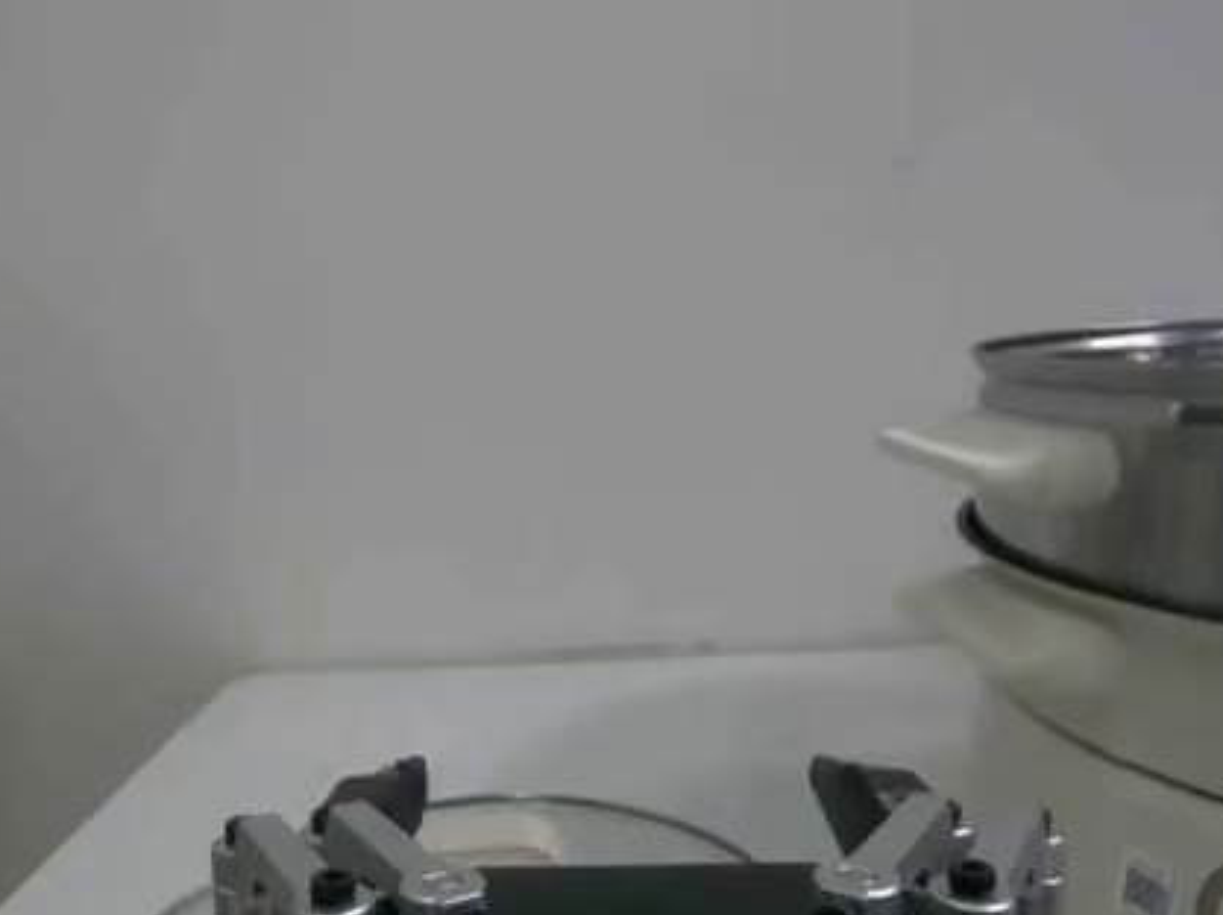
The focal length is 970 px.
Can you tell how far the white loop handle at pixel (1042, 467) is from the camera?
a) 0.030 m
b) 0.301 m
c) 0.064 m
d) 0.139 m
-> b)
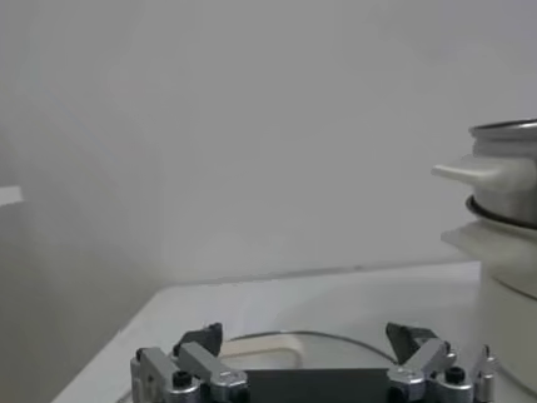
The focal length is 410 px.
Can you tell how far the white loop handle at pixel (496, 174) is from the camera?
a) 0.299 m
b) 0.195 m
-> a)
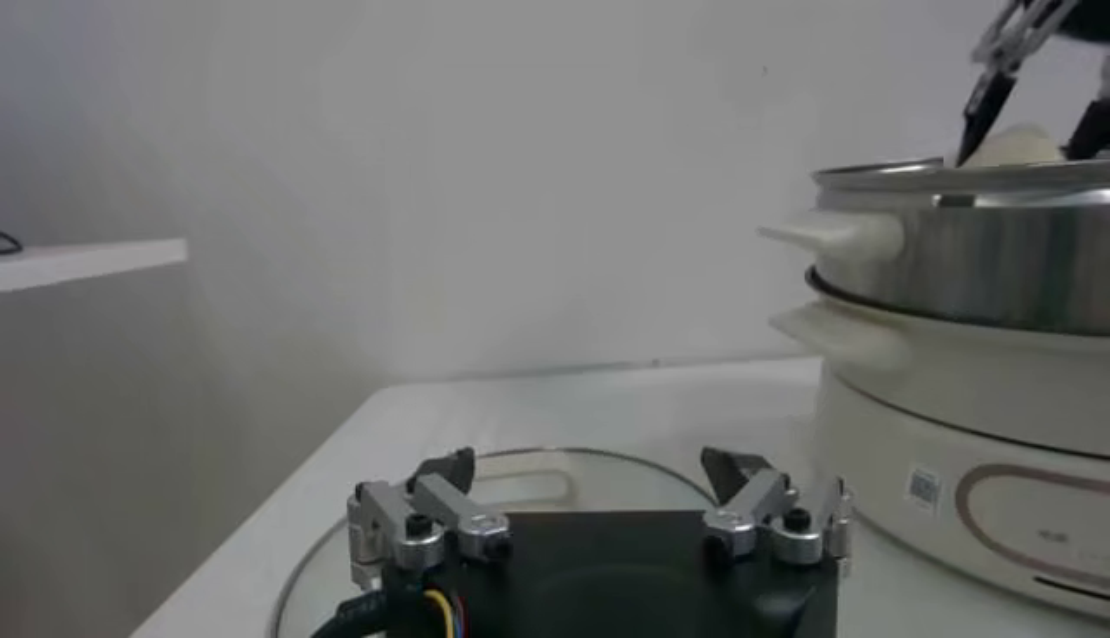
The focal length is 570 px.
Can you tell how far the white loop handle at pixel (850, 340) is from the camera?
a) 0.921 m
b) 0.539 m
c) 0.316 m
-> c)
